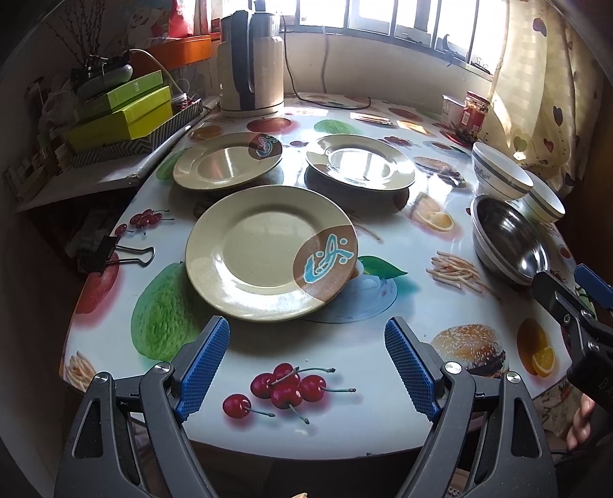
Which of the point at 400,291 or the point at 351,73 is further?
the point at 351,73

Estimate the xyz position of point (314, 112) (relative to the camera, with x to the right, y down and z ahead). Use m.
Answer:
(0.020, -0.306, 0.432)

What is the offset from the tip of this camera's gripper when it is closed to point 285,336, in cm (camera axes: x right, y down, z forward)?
(-1.4, 2.1, 2.9)

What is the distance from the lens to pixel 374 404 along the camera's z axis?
0.130 meters

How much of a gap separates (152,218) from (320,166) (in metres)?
0.207

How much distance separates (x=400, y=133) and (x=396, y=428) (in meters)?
0.471

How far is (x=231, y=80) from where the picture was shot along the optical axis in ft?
1.150

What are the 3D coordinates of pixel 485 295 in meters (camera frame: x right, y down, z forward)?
(0.178, 0.038, 0.180)

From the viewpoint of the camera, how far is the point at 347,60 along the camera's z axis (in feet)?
1.655

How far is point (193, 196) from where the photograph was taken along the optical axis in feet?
0.821

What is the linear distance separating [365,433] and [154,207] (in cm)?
30.9

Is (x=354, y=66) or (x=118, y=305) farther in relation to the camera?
(x=354, y=66)

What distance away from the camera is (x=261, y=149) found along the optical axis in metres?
0.292

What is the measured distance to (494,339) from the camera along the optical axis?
5.99 inches

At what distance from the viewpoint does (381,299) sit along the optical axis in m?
0.179

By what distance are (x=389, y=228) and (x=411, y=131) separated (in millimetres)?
330

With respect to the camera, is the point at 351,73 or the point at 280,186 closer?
the point at 280,186

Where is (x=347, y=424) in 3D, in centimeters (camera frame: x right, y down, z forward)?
(2.7, 10.7, 12.2)

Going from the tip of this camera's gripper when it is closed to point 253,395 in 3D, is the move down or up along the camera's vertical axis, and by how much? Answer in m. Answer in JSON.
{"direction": "down", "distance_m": 0.056}

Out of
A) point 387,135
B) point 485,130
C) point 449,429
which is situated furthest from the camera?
point 485,130

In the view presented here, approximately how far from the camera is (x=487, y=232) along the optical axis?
223 mm

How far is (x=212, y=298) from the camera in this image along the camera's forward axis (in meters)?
0.160

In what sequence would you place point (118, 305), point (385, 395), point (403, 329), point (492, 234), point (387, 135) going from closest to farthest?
point (403, 329)
point (385, 395)
point (118, 305)
point (492, 234)
point (387, 135)

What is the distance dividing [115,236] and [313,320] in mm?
246

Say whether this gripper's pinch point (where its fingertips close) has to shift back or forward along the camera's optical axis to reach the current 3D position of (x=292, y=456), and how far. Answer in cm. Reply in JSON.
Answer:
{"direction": "back", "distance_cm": 2.2}

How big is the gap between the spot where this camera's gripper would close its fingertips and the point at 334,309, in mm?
49

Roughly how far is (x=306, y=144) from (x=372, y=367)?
1.027 ft
